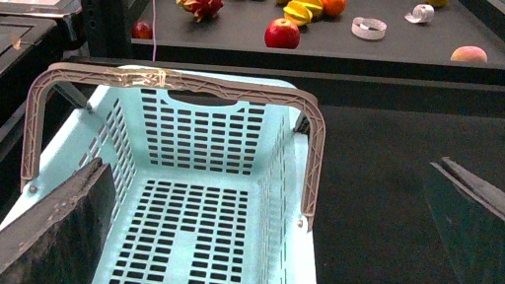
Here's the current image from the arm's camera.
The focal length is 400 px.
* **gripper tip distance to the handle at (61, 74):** 33.5 cm
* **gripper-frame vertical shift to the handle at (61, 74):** down by 10.8 cm
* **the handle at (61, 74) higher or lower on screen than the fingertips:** higher
